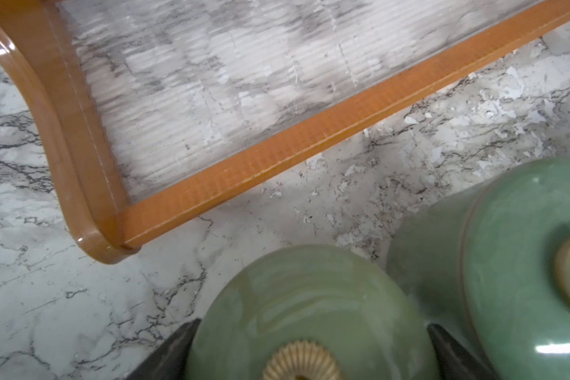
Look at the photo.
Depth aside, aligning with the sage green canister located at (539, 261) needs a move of 0.064 m to the right and 0.037 m up.
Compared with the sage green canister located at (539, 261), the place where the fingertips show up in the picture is lower.
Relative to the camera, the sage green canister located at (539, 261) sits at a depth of 0.074 m.
